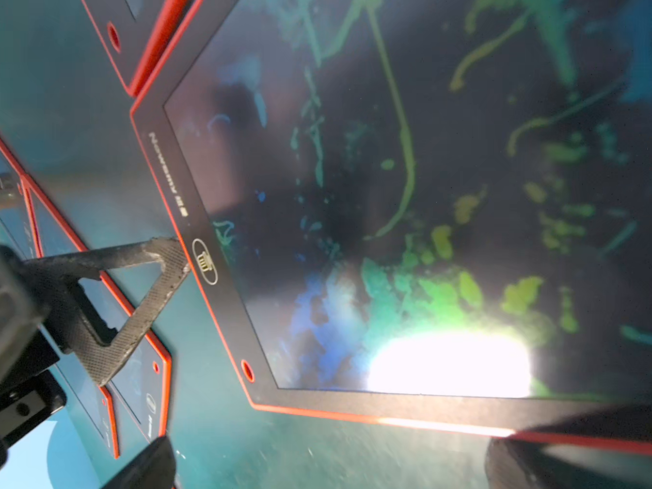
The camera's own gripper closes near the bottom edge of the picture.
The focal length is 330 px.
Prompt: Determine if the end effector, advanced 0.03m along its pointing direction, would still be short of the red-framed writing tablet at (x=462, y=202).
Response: No

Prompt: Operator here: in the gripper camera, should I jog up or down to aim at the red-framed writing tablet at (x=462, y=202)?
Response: up

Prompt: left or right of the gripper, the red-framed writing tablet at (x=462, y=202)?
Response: right

